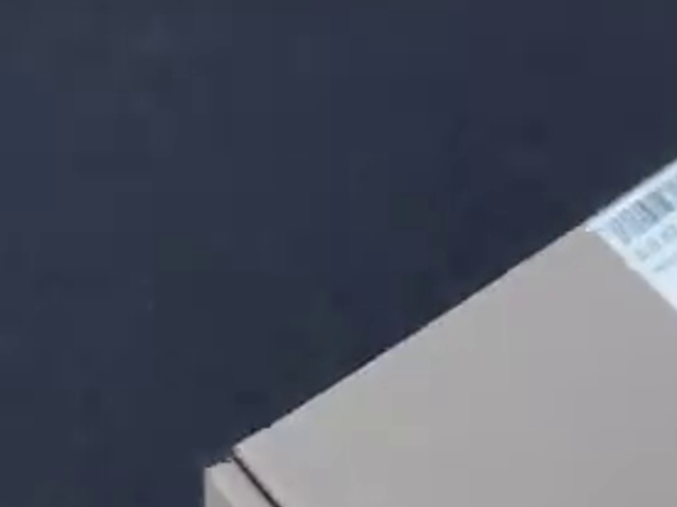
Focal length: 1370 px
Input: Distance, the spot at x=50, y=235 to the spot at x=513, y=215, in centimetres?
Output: Around 13.3 cm, point to point.
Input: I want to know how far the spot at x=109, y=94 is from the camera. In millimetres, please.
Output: 400 mm, roughly.
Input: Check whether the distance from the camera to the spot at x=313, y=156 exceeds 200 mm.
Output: Yes
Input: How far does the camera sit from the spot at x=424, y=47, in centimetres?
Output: 42.2 cm, roughly.
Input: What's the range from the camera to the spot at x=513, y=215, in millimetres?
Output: 394 mm from the camera.
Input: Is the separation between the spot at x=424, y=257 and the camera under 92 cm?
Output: Yes
